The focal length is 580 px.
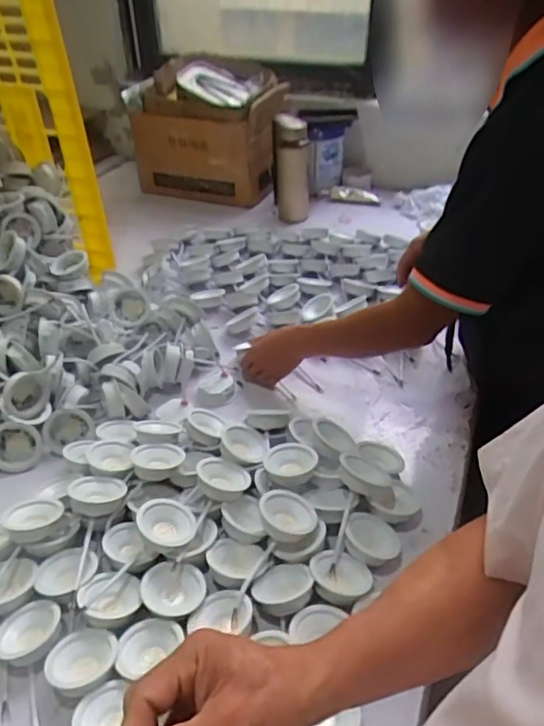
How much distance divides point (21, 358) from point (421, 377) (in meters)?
0.647

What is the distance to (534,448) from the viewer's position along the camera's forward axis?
36.2 centimetres

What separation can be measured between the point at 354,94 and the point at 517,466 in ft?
4.437

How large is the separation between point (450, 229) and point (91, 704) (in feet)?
2.072

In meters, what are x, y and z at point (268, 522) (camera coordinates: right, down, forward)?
(-0.005, 0.192, 0.694)

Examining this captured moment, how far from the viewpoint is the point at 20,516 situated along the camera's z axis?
0.714 m

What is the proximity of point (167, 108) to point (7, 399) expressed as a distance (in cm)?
108.4

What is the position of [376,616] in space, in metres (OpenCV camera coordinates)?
(0.069, 0.167, 0.379)

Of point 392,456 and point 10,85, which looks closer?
point 392,456

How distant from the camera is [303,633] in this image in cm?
61.0

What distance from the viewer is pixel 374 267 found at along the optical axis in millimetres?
1239

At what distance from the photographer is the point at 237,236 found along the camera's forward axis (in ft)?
4.534

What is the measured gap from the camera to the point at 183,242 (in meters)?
1.359

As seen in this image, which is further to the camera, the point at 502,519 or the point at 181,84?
the point at 181,84

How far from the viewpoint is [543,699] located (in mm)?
243

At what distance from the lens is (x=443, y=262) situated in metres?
0.689

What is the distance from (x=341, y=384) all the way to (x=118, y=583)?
1.576 feet

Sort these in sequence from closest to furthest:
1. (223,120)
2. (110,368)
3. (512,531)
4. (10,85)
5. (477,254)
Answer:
(512,531) → (477,254) → (110,368) → (10,85) → (223,120)

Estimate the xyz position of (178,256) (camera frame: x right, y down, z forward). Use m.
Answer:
(-0.216, -0.246, 1.328)

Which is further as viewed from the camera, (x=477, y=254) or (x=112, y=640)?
(x=477, y=254)

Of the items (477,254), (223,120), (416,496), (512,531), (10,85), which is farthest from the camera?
(223,120)

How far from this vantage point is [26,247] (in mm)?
1052

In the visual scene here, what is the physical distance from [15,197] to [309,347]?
0.657 metres
